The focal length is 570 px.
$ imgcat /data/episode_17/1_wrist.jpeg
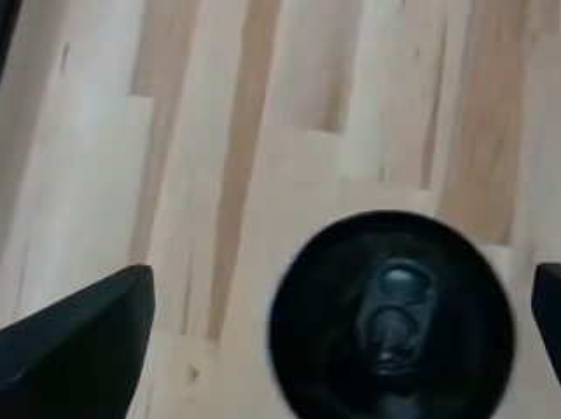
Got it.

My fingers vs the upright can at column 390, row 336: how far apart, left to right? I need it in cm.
1cm right
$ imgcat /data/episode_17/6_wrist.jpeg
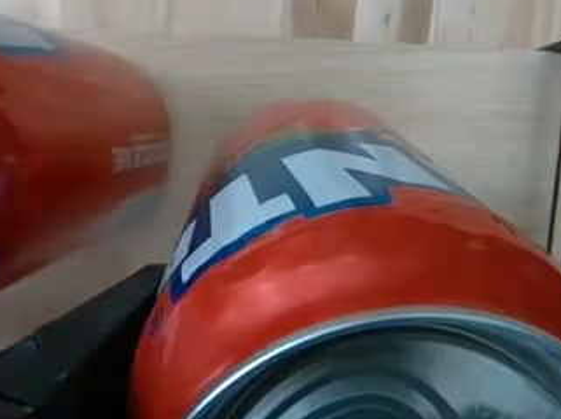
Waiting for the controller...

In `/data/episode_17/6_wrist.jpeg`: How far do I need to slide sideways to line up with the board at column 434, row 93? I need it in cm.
4cm right
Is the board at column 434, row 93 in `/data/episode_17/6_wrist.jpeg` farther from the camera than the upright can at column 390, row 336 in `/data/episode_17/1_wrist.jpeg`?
Yes
